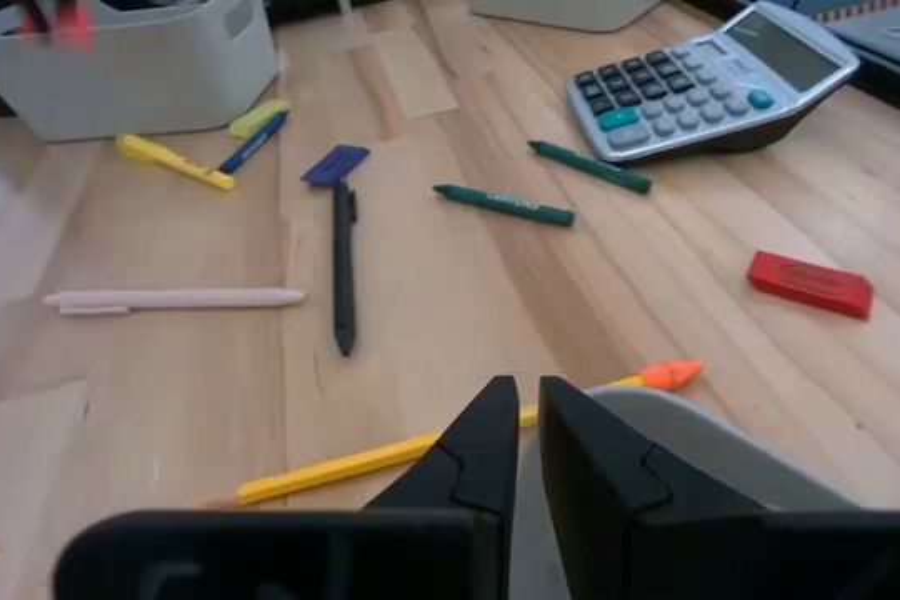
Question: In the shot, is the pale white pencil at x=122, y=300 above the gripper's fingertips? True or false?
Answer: True

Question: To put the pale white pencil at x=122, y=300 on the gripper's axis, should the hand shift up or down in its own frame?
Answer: down

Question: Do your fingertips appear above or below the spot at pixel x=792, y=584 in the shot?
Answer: Above

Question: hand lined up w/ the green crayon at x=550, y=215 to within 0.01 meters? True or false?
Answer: False

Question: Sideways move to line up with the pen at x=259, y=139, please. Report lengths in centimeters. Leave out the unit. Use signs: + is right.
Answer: -17.6

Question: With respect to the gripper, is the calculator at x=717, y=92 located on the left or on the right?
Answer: right

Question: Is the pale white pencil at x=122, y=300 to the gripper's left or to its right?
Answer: left

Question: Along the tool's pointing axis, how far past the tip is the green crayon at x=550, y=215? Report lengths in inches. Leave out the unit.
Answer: 7.6

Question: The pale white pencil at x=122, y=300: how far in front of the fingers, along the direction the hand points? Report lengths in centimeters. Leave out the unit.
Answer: 16.5

